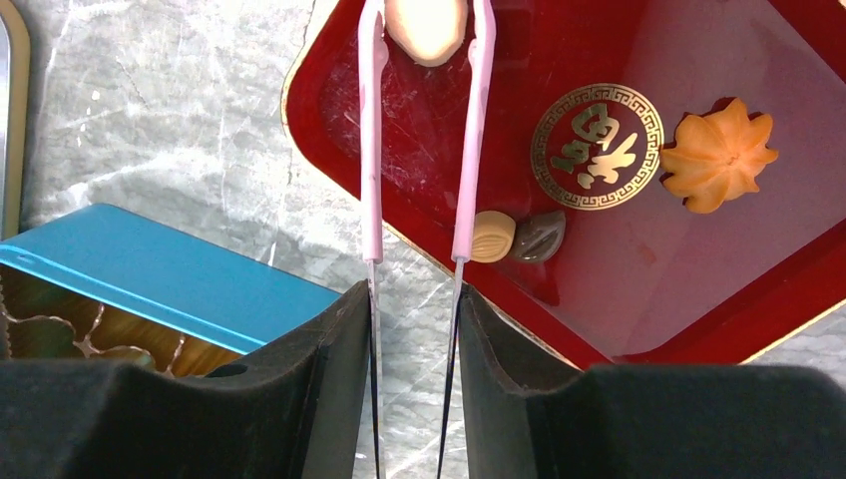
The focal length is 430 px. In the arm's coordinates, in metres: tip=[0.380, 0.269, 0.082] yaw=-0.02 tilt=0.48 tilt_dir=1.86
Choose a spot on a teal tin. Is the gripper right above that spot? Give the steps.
Teal tin: pixel (107, 253)
Going straight down, the gripper lands at: (441, 221)
Gap right in the image ≈ -0.157 m
Gap up in the image ≈ -0.012 m
Image right, in the arm's axes = (cos(yaw), sin(yaw)) = (cos(-0.02), sin(-0.02)) = (1.000, -0.020)
Image up, in the arm's axes = (-sin(yaw), cos(yaw)) = (0.020, 1.000)
Move = gap right · image right + gap up · image up = -0.157 · (1.000, -0.020) + (-0.012) · (0.020, 1.000) = (-0.157, -0.009) m
New position = tip + move = (0.380, 0.269) + (-0.157, -0.009) = (0.223, 0.260) m
Length of the move = √((-0.157)² + (-0.009)²) = 0.157 m
Lined up (within 0.02 m)? 0.157 ≥ 0.02, so no
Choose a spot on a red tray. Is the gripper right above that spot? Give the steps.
Red tray: pixel (670, 284)
Going straight down, the gripper lands at: (441, 221)
Gap right in the image ≈ 0.112 m
Gap up in the image ≈ -0.030 m
Image right, in the arm's axes = (cos(yaw), sin(yaw)) = (cos(-0.02), sin(-0.02)) = (1.000, -0.020)
Image up, in the arm's axes = (-sin(yaw), cos(yaw)) = (0.020, 1.000)
Move = gap right · image right + gap up · image up = 0.112 · (1.000, -0.020) + (-0.030) · (0.020, 1.000) = (0.111, -0.032) m
New position = tip + move = (0.380, 0.269) + (0.111, -0.032) = (0.491, 0.237) m
Length of the move = √(0.111² + (-0.032)²) = 0.116 m
Lined up (within 0.02 m)? 0.116 ≥ 0.02, so no
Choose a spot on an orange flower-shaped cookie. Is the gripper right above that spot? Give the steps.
Orange flower-shaped cookie: pixel (714, 162)
Going straight down, the gripper lands at: (441, 221)
Gap right in the image ≈ 0.110 m
Gap up in the image ≈ 0.035 m
Image right, in the arm's axes = (cos(yaw), sin(yaw)) = (cos(-0.02), sin(-0.02)) = (1.000, -0.020)
Image up, in the arm's axes = (-sin(yaw), cos(yaw)) = (0.020, 1.000)
Move = gap right · image right + gap up · image up = 0.110 · (1.000, -0.020) + 0.035 · (0.020, 1.000) = (0.111, 0.033) m
New position = tip + move = (0.380, 0.269) + (0.111, 0.033) = (0.491, 0.302) m
Length of the move = √(0.111² + 0.033²) = 0.116 m
Lined up (within 0.02 m)? 0.116 ≥ 0.02, so no
